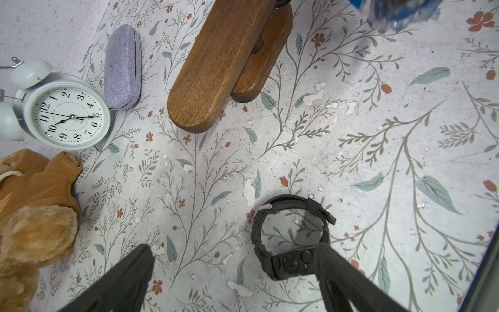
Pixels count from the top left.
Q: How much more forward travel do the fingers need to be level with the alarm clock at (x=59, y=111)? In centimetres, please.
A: 19.5 cm.
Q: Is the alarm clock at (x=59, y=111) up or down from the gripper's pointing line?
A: Up.
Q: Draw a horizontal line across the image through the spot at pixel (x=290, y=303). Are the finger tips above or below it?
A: Above.
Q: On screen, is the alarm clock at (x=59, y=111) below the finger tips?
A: No.
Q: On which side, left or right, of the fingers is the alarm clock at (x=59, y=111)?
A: Left.
